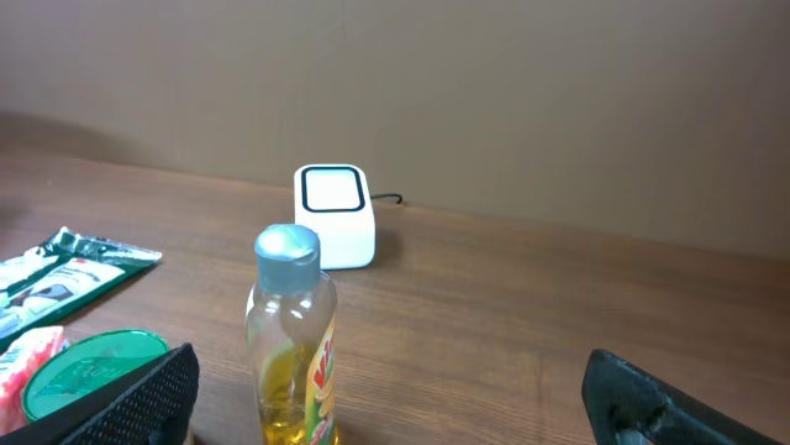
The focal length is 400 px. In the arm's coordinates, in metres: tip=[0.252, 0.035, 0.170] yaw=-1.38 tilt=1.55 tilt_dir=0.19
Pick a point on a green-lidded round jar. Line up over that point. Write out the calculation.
Green-lidded round jar: at (111, 352)
Spot straight below the gripper: below the image
Gap right in the image ≈ -0.151 m
Gap up in the image ≈ 0.097 m
Image right, in the arm's axes = (cos(yaw), sin(yaw)) = (cos(-1.38), sin(-1.38)) = (0.190, -0.982)
Image up, in the arm's axes = (-sin(yaw), cos(yaw)) = (0.982, 0.190)
Move = gap right × image right + gap up × image up = -0.151 × (0.190, -0.982) + 0.097 × (0.982, 0.190) = (0.067, 0.167) m
New position = tip + move = (0.252, 0.035) + (0.067, 0.167) = (0.319, 0.202) m
Distance to move = √(0.067² + 0.167²) = 0.180 m
Lined up before the move (within 0.02 m)? 0.180 ≥ 0.02, so no
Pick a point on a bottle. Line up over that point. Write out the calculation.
Bottle: at (291, 303)
Spot straight below the gripper: below the image
Gap right in the image ≈ -0.045 m
Gap up in the image ≈ 0.088 m
Image right, in the arm's axes = (cos(yaw), sin(yaw)) = (cos(-1.38), sin(-1.38)) = (0.190, -0.982)
Image up, in the arm's axes = (-sin(yaw), cos(yaw)) = (0.982, 0.190)
Move = gap right × image right + gap up × image up = -0.045 × (0.190, -0.982) + 0.088 × (0.982, 0.190) = (0.078, 0.061) m
New position = tip + move = (0.252, 0.035) + (0.078, 0.061) = (0.330, 0.096) m
Distance to move = √(0.078² + 0.061²) = 0.099 m
Lined up before the move (within 0.02 m)? 0.099 ≥ 0.02, so no
